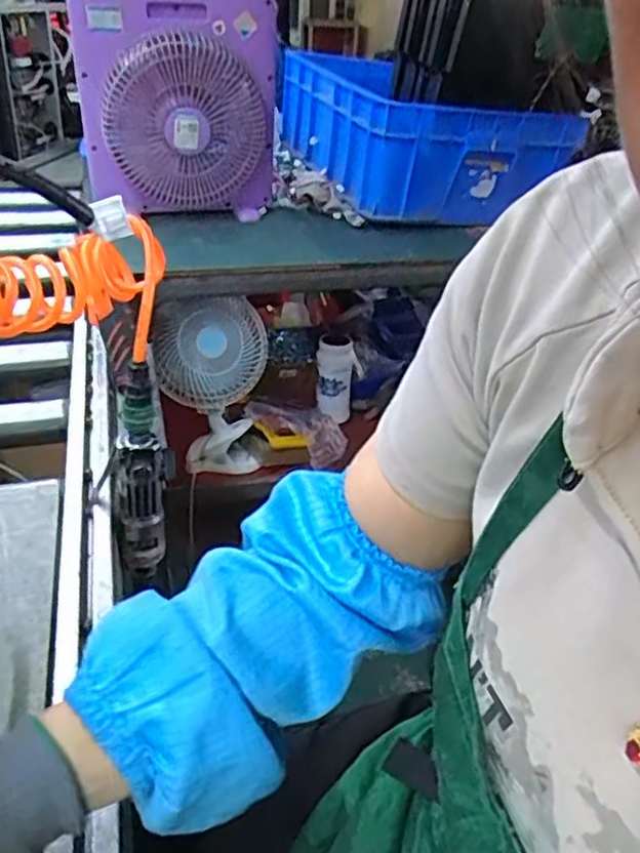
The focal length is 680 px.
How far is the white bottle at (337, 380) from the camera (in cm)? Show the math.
Opposite edges: (336, 334), (336, 424)
Actual size ≈ 18.6 cm
Apparent size = 424 − 334 = 90 px
Distance = focal length × actual size ÷ apparent size = 680 × 18.6 ÷ 90 = 140.5 cm
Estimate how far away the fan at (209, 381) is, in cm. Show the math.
Opposite edges: (215, 296), (215, 473)
Actual size ≈ 31.7 cm
Apparent size = 473 − 296 = 177 px
Distance = focal length × actual size ÷ apparent size = 680 × 31.7 ÷ 177 = 121.8 cm
